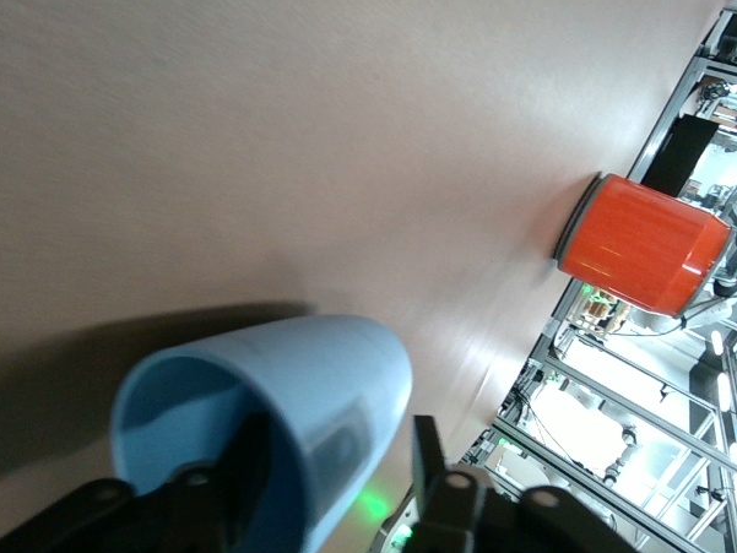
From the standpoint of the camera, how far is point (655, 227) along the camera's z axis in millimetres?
685

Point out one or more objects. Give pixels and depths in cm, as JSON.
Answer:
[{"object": "cup", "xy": [282, 421], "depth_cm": 12.2}]

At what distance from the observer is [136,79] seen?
4.29 inches

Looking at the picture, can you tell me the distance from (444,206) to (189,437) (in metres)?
0.197

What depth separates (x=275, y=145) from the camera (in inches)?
6.08

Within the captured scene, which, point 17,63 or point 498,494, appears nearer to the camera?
point 17,63

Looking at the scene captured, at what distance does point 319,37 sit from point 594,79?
0.398 m

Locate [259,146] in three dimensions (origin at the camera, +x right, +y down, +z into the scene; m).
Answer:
(-0.034, -0.041, 0.149)

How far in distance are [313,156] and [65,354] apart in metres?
0.099

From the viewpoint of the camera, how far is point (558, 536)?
3.81 inches

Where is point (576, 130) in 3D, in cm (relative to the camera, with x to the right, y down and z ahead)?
(21.8, -15.3, 49.4)

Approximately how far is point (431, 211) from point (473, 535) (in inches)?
8.03

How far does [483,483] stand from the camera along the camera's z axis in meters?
0.120

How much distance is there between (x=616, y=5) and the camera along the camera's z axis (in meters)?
0.396

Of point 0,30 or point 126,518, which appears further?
point 126,518

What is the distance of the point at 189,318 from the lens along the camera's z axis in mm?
159

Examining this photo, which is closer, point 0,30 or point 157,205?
point 0,30

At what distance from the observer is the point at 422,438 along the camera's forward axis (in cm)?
14.3
